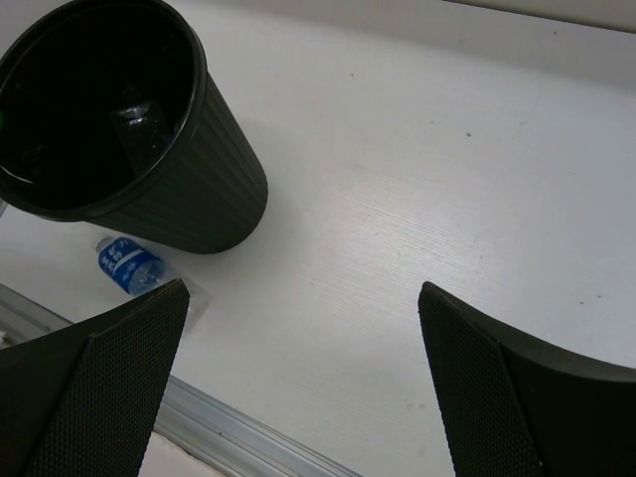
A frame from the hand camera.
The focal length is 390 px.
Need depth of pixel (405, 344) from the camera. 50.4 cm.
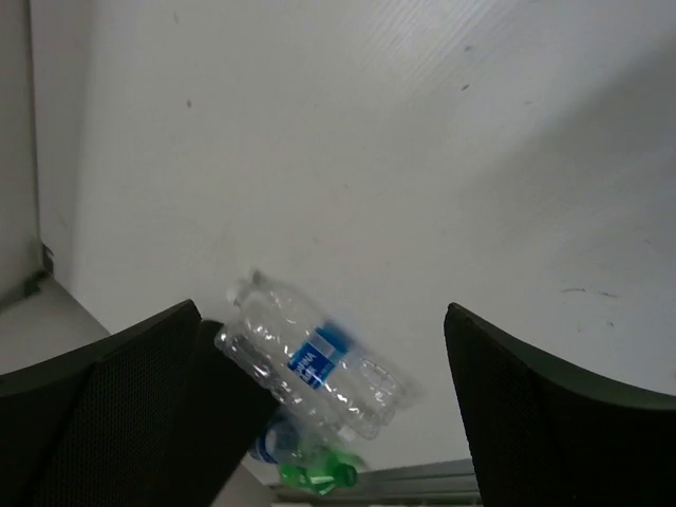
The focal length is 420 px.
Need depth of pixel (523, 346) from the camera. 9.7 cm.
